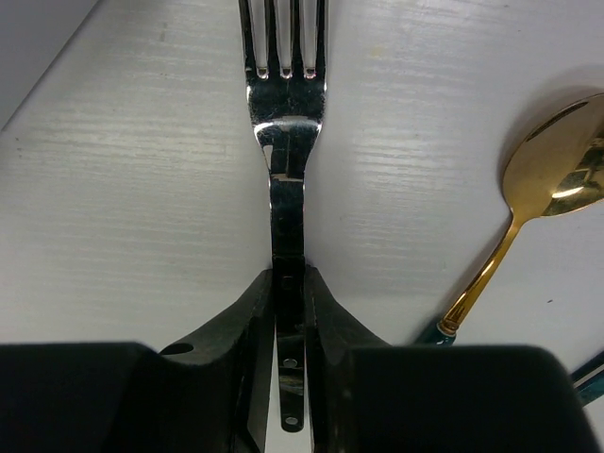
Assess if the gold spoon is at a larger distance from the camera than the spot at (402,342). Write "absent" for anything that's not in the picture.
No.
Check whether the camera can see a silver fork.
Yes.
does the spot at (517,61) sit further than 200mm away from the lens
No.
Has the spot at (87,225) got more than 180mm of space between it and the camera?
No.
